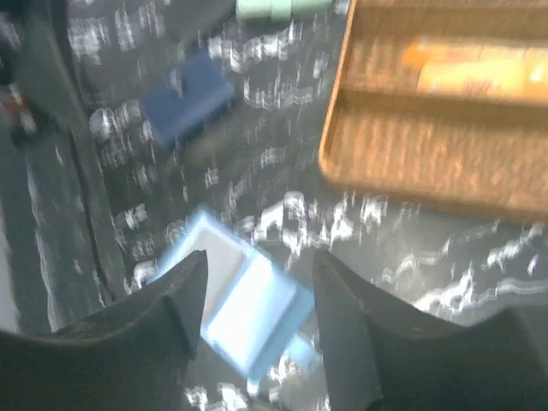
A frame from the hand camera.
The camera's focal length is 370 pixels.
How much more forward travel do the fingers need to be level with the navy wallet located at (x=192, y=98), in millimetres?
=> about 281mm
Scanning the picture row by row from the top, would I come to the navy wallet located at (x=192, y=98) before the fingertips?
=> yes
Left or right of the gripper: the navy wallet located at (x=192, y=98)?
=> left
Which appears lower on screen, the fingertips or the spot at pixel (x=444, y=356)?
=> the spot at pixel (x=444, y=356)
